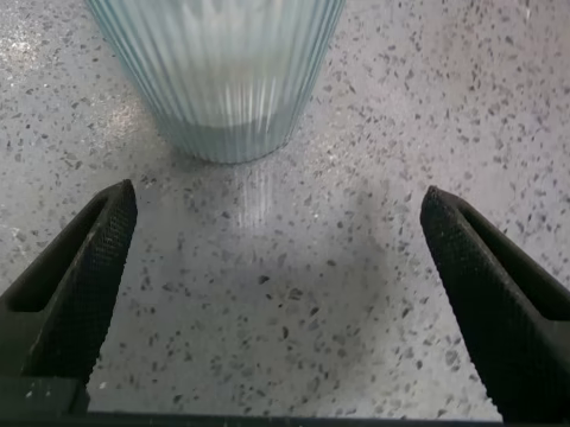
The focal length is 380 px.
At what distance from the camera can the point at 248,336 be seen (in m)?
0.15

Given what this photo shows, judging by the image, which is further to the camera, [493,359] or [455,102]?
[455,102]

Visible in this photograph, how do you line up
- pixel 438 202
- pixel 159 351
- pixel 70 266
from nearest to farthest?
pixel 70 266 < pixel 438 202 < pixel 159 351

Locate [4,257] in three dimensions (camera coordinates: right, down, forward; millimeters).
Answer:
(-117, 19, 148)

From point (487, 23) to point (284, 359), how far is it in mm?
192

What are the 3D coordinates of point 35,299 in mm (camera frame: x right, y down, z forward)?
(-52, 18, 74)

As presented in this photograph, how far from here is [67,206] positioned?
15.7 centimetres

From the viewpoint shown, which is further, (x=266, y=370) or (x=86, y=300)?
(x=266, y=370)

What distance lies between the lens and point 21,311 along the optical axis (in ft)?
0.23

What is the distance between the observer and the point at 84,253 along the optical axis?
3.26 inches

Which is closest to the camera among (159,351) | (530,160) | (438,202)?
(438,202)

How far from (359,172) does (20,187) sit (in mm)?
150

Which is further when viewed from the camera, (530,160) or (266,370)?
(530,160)

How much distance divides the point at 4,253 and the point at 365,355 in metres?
0.15

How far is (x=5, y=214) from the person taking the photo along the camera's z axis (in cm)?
15.3

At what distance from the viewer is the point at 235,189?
166mm

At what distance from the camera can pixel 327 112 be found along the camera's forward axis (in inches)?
7.13

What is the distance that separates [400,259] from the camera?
163mm

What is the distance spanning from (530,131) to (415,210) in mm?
69

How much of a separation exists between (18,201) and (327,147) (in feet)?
0.46

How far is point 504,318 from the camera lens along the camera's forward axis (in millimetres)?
87

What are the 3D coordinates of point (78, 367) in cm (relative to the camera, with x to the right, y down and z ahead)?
(-4.4, 3.3, 7.8)

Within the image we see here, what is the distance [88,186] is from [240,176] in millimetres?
67
